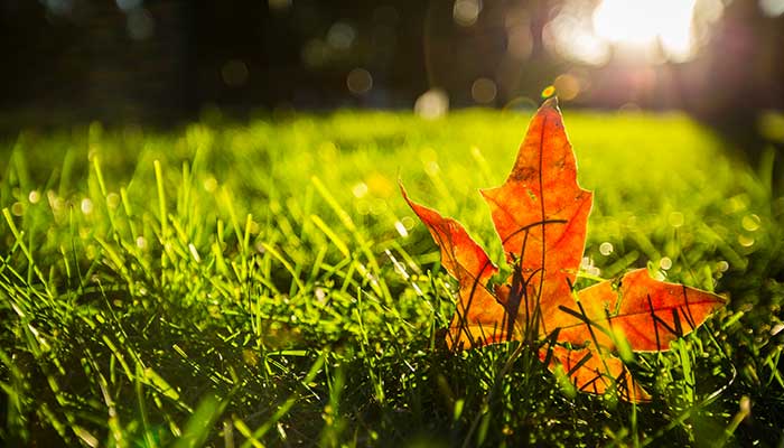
From this vantage point, how far off is the maple leaf at (552, 276)?
(A) 277 millimeters
(B) 606 millimeters
A

